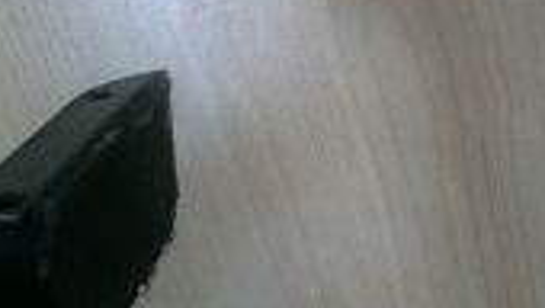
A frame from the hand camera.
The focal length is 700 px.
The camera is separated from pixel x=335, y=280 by 19.6 cm.
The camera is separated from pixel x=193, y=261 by 20.0 cm.
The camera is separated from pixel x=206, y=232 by 19.6 cm.
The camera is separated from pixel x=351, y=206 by 18.7 cm.
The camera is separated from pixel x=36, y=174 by 7.6 cm.
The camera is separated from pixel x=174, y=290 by 20.4 cm.
